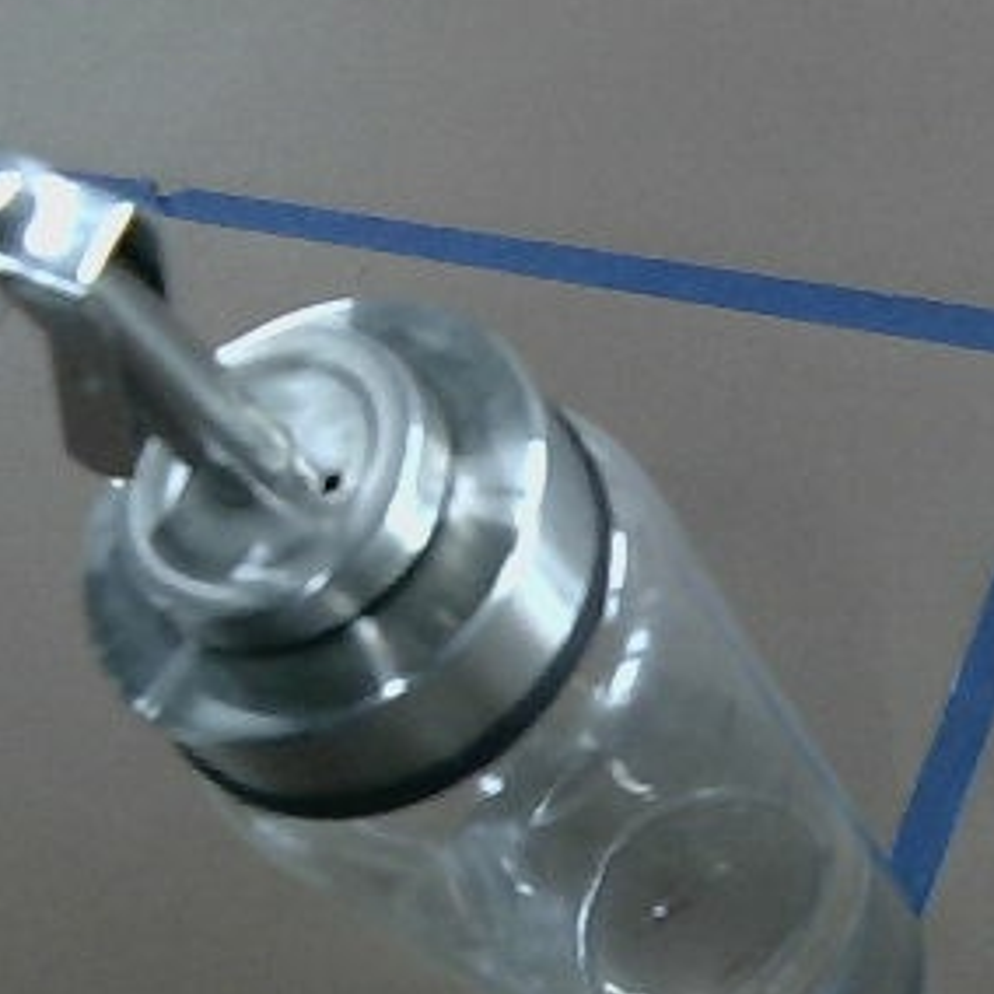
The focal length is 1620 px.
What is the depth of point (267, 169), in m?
0.434
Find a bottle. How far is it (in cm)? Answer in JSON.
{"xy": [397, 596], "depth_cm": 14.9}
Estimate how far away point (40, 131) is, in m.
0.474
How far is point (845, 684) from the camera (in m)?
0.312
